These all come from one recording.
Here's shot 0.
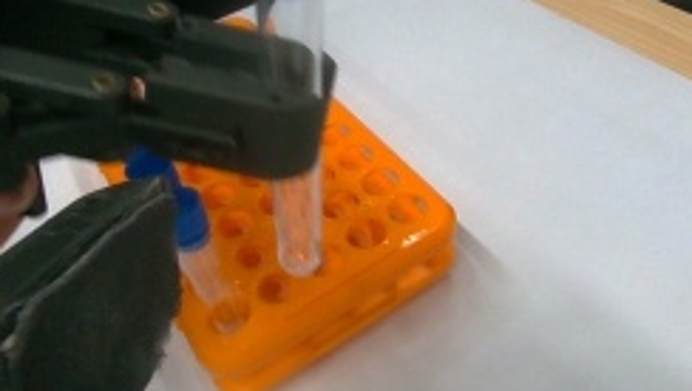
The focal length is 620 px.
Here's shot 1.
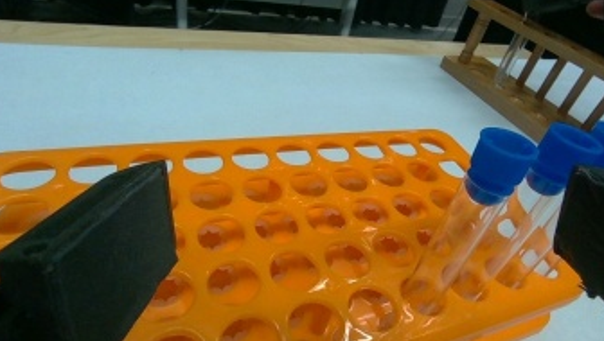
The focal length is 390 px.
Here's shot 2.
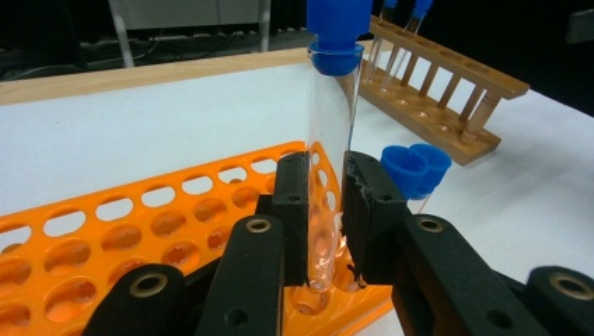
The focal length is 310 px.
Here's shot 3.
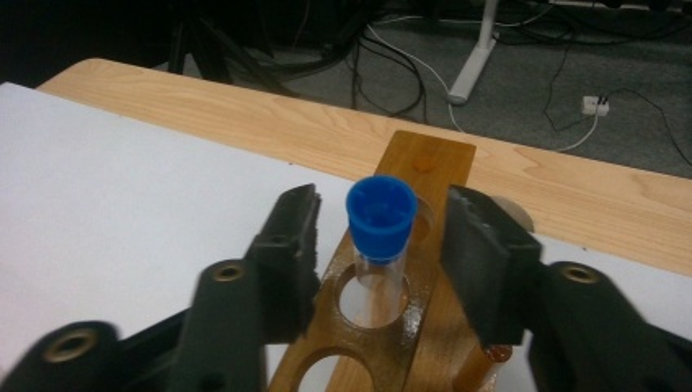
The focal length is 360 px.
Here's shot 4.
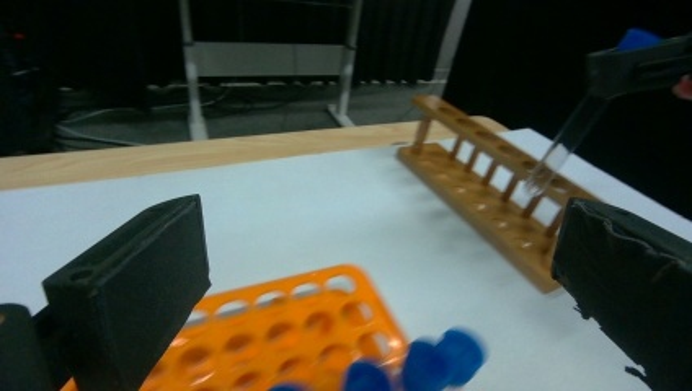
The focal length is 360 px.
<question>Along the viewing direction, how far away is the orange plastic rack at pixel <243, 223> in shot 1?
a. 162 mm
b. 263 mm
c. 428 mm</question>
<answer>a</answer>
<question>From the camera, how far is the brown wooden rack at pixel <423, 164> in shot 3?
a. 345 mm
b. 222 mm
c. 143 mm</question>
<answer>c</answer>
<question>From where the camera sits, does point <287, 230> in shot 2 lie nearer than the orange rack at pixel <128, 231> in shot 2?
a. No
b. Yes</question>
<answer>b</answer>
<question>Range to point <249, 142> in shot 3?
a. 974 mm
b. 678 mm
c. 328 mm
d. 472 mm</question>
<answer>c</answer>
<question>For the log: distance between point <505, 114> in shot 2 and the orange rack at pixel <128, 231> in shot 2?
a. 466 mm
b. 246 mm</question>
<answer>a</answer>
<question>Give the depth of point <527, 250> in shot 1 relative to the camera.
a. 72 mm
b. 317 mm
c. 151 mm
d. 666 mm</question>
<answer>c</answer>
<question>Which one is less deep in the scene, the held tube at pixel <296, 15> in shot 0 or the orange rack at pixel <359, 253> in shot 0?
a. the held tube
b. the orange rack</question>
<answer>a</answer>
